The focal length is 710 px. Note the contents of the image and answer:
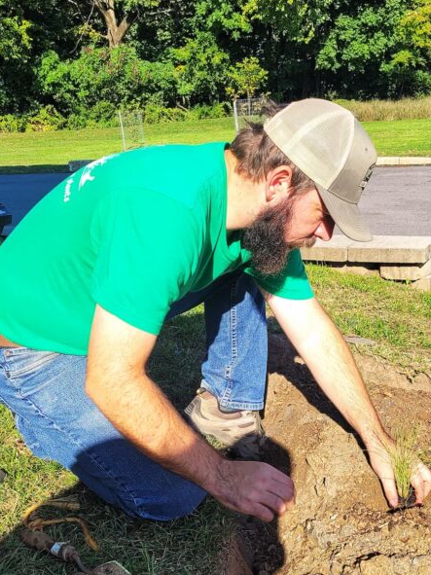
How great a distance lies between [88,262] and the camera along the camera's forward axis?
227 cm

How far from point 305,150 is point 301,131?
0.20 ft

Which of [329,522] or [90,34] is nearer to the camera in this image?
[329,522]

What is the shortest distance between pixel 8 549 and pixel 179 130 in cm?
2504

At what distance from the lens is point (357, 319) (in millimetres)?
4585

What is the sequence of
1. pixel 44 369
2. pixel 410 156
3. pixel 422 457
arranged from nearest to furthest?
1. pixel 44 369
2. pixel 422 457
3. pixel 410 156

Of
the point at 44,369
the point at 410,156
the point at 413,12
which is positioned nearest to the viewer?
the point at 44,369

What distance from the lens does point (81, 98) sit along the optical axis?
32.9 metres

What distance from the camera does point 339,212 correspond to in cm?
214

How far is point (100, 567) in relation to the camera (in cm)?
225

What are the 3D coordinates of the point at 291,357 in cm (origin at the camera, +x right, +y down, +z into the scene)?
(44, 40, 402)

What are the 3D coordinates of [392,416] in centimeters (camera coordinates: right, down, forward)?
(84, 61, 327)

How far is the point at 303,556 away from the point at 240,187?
140 centimetres

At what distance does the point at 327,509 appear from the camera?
276 centimetres

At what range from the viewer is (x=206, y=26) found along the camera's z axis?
33857mm

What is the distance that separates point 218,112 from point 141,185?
31.6m

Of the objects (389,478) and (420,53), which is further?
(420,53)

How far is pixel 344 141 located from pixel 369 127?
73.6 feet

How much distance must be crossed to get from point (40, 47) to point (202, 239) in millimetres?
35094

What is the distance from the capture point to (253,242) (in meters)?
2.29

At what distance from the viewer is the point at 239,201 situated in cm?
229

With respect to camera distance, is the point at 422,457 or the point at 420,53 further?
the point at 420,53

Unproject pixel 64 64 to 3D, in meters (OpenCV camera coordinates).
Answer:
(-6.84, -10.12, 33.05)
